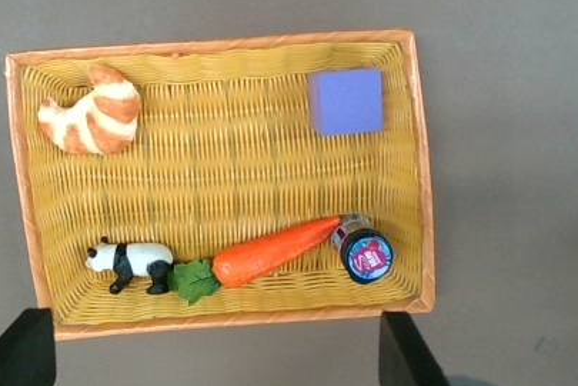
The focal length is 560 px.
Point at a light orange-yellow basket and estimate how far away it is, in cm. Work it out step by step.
Location: (226, 165)
Edges: (21, 197), (428, 166)
Size in pixels = √((428 − 21)² + (197 − 166)²) = 408 px
Physical size ≈ 39.8 cm
Depth = focal length × physical size / size in pixels = 560 × 39.8 / 408 = 54.6 cm
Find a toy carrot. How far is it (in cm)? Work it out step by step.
Location: (241, 263)
Edges: (172, 288), (329, 235)
Size in pixels = √((329 − 172)² + (288 − 235)²) = 166 px
Physical size ≈ 17.3 cm
Depth = focal length × physical size / size in pixels = 560 × 17.3 / 166 = 58.4 cm
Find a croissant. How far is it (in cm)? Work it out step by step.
Location: (99, 125)
Edges: (57, 146), (133, 85)
Size in pixels = √((133 − 57)² + (146 − 85)²) = 97 px
Physical size ≈ 9.7 cm
Depth = focal length × physical size / size in pixels = 560 × 9.7 / 97 = 56.0 cm
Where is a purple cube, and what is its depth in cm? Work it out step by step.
Location: (347, 99)
Edges: (344, 70), (349, 132)
Size in pixels = √((349 − 344)² + (132 − 70)²) = 62 px
Physical size ≈ 6.1 cm
Depth = focal length × physical size / size in pixels = 560 × 6.1 / 62 = 55.1 cm
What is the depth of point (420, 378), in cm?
11.6
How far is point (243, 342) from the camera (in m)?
0.62
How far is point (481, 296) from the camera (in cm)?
62.7
